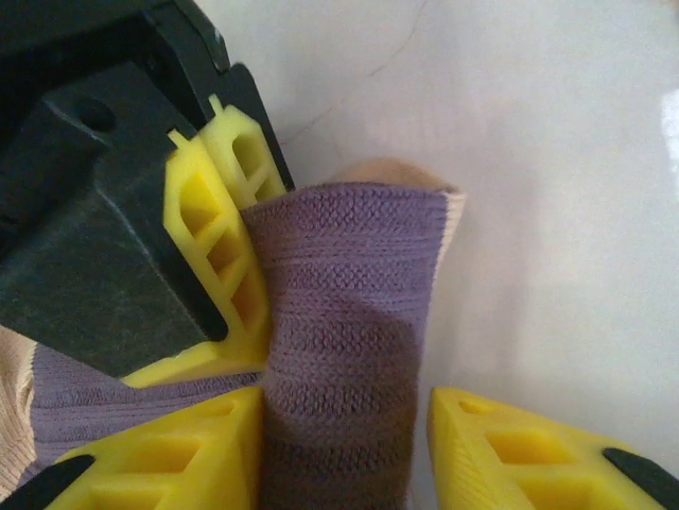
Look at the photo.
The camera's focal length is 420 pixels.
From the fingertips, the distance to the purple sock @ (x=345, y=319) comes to 2.5 cm.
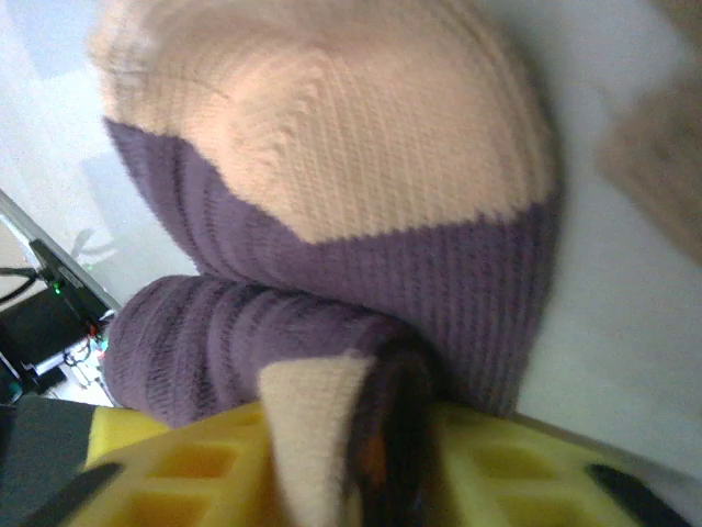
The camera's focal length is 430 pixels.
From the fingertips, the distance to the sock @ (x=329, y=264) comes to 4.3 cm.
